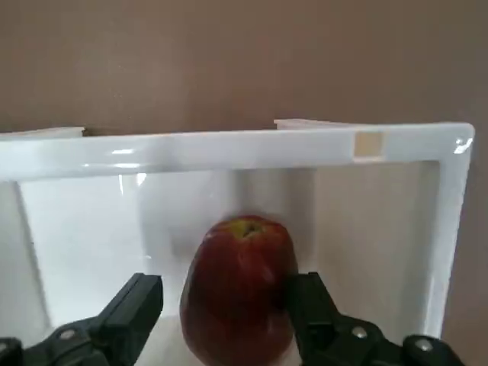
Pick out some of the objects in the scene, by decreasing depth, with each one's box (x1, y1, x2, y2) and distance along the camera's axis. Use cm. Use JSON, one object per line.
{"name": "white plastic bin", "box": [0, 124, 474, 365], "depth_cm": 20.7}
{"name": "red apple", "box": [180, 216, 297, 366], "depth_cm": 14.6}

